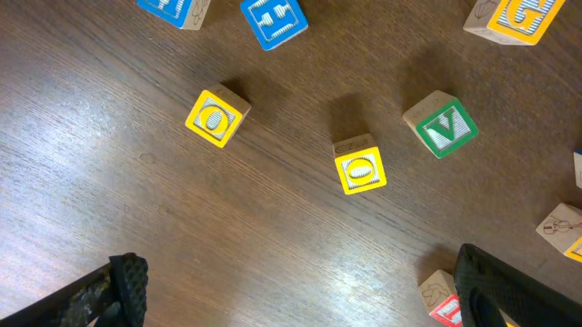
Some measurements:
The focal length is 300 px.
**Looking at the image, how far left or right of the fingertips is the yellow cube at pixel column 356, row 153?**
Right 0.045 m

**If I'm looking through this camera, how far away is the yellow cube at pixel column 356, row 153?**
0.199 m

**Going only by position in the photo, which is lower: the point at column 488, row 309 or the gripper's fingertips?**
The point at column 488, row 309

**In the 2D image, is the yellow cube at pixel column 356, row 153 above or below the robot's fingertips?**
Above

